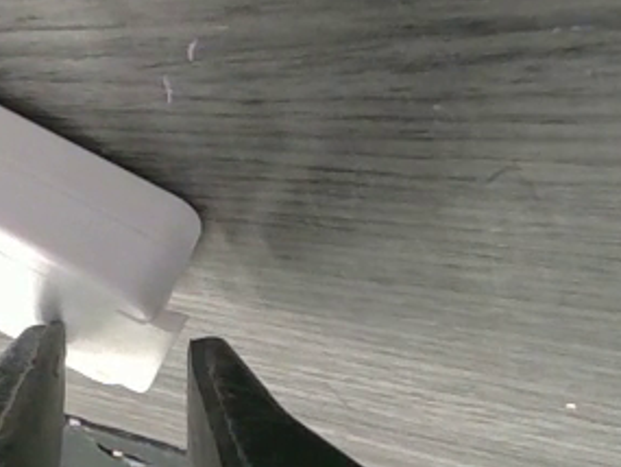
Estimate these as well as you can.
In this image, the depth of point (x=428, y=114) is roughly 11 cm.
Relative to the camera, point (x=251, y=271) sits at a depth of 15 cm.
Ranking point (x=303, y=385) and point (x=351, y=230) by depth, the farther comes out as point (x=303, y=385).
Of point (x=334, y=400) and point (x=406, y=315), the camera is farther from point (x=334, y=400).
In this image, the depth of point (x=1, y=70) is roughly 13 cm.
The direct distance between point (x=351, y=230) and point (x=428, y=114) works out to 3 cm.
